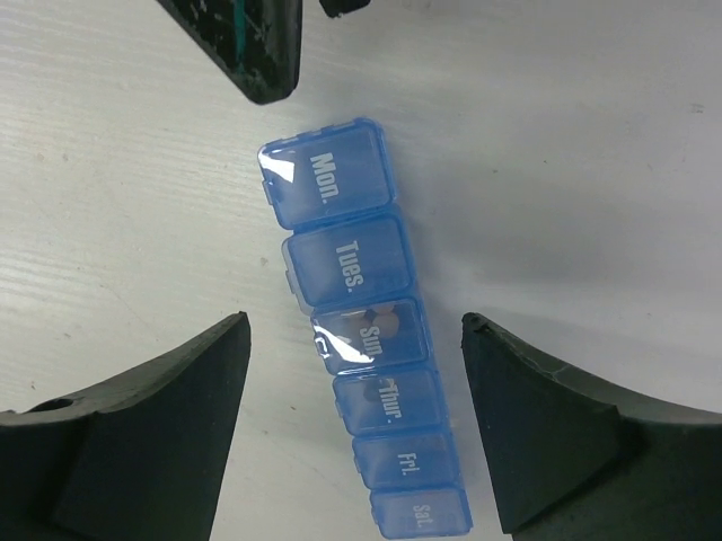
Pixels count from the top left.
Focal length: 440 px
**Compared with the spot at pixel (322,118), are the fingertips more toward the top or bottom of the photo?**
The fingertips are closer to the bottom edge than the spot at pixel (322,118).

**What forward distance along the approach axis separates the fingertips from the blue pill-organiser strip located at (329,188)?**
2.5 centimeters more.

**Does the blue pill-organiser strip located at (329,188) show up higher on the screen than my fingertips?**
Yes.

